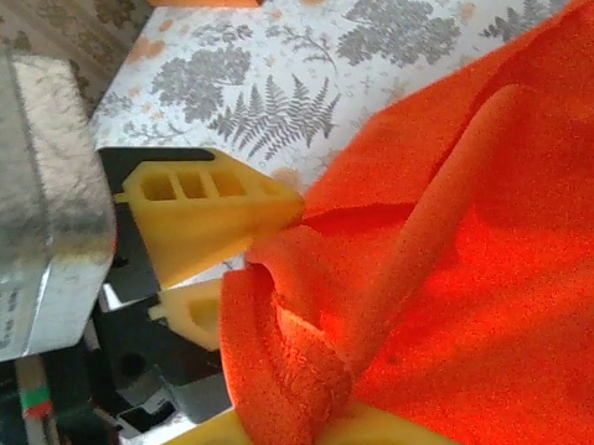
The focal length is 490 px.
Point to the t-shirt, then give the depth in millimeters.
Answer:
[540, 243], 262 millimeters

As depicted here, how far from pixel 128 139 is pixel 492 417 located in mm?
516

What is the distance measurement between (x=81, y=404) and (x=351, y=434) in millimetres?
68

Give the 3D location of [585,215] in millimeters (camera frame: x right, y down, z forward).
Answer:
(158, -4, 263)

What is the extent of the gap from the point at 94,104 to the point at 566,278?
0.701 meters

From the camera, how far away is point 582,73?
0.298m

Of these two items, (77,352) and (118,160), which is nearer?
(77,352)

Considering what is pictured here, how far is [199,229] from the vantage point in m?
0.155

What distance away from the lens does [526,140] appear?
0.921 ft

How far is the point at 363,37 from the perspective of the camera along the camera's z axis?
18.67 inches

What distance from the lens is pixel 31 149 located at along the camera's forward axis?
71 millimetres

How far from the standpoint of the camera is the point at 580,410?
224 millimetres

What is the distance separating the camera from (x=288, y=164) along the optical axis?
1.506 ft

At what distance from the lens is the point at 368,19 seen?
0.480 metres

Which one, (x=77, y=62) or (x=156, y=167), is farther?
(x=77, y=62)

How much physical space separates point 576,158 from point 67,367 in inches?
10.94

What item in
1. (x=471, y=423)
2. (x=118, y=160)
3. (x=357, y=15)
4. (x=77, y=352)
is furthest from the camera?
(x=357, y=15)

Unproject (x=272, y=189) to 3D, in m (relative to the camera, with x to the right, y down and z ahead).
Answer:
(-0.009, -0.012, 0.168)
